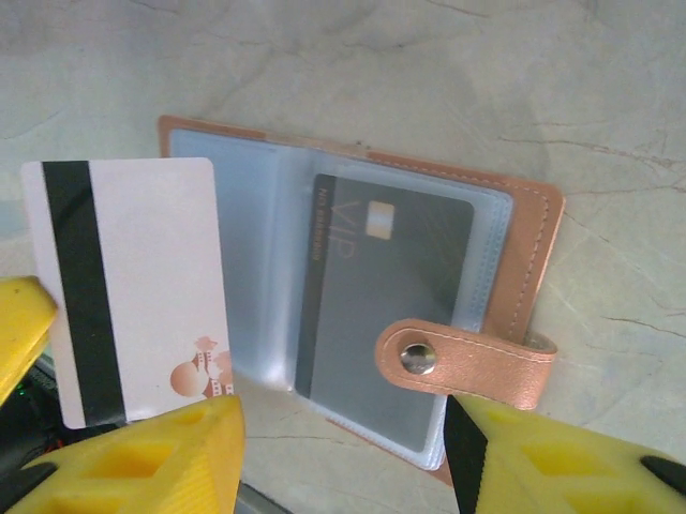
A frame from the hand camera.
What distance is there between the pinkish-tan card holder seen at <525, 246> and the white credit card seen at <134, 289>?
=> 11.6 centimeters
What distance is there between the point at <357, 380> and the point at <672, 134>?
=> 11.2 centimeters
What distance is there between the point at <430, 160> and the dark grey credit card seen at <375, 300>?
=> 4.7 centimeters
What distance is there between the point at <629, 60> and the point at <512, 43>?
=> 2.7 centimeters
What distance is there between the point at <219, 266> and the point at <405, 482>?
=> 10.6 centimeters
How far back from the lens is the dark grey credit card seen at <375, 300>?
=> 13.6 centimeters
